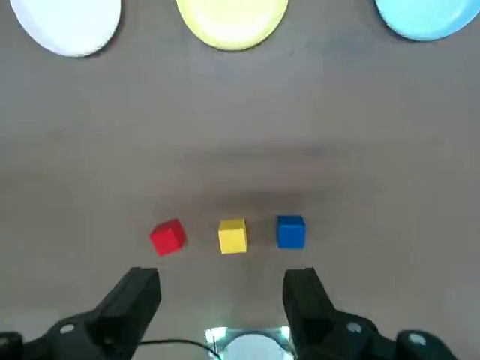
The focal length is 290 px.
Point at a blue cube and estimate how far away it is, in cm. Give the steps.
Pixel: (290, 231)
Endpoints: (291, 215), (291, 248)
Size in the image = 248 - 215 = 33 px
Real size ≈ 6.5 cm
Depth = focal length * real size / size in the image = 290 * 6.5 / 33 = 57.1 cm
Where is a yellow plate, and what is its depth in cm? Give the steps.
Pixel: (230, 22)
Endpoints: (187, 25), (277, 25)
Size in the image = 277 - 187 = 90 px
Real size ≈ 14.9 cm
Depth = focal length * real size / size in the image = 290 * 14.9 / 90 = 48.0 cm
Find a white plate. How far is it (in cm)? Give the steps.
Pixel: (67, 22)
Endpoints: (23, 28), (116, 28)
Size in the image = 116 - 23 = 93 px
Real size ≈ 16.0 cm
Depth = focal length * real size / size in the image = 290 * 16.0 / 93 = 49.9 cm
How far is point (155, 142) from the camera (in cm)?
55.3
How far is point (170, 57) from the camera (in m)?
0.51
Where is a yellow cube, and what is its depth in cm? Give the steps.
Pixel: (232, 235)
Endpoints: (231, 219), (234, 253)
Size in the image = sqrt((234 - 231)^2 + (253 - 219)^2) = 34 px
Real size ≈ 6.7 cm
Depth = focal length * real size / size in the image = 290 * 6.7 / 34 = 57.1 cm
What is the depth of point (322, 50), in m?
0.49
